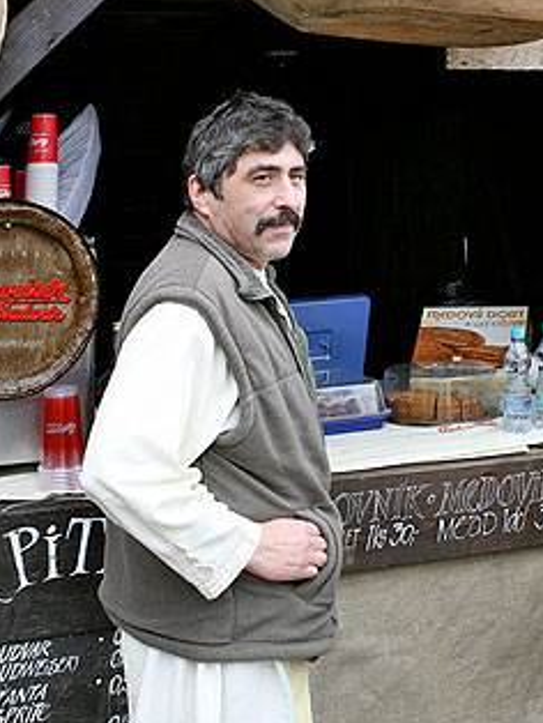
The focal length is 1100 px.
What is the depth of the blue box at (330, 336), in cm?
372.5
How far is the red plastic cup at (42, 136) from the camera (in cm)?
301.8
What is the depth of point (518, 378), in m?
3.469
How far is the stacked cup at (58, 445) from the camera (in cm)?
281.6
